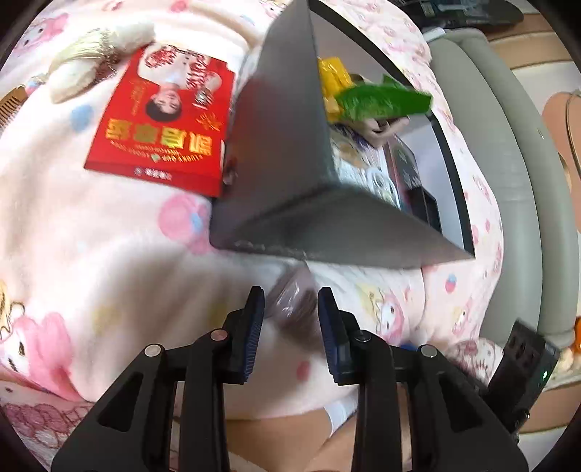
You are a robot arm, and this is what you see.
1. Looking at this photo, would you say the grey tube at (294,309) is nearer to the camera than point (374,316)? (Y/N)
Y
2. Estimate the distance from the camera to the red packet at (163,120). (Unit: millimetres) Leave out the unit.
121
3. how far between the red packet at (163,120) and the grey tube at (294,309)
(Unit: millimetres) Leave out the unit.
161
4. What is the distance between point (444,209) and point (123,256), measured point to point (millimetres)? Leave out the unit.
400
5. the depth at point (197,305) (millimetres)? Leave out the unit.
123
